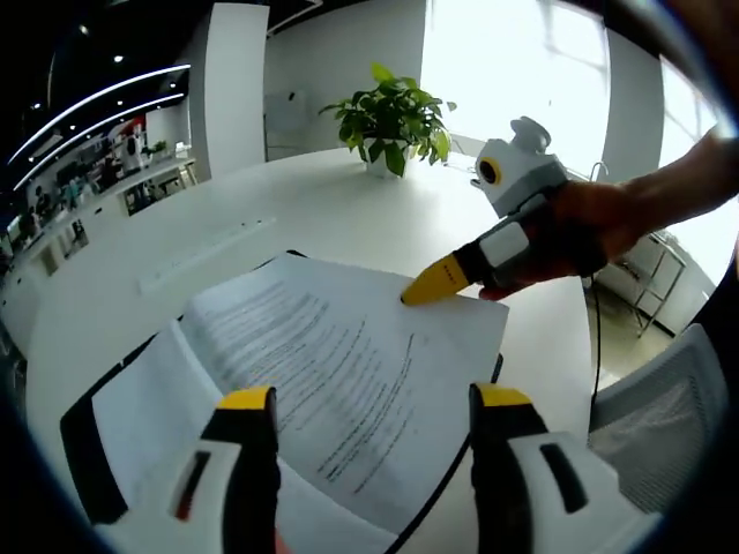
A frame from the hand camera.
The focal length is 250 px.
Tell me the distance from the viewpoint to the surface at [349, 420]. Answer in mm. approximately 157 mm
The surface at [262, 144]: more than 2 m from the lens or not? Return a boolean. true
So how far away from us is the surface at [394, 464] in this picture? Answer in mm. approximately 131 mm
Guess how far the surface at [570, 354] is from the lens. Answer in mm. approximately 213 mm
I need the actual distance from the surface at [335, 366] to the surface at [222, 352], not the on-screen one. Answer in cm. approximately 10.9 cm
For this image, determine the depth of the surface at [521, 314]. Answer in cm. approximately 27.0 cm
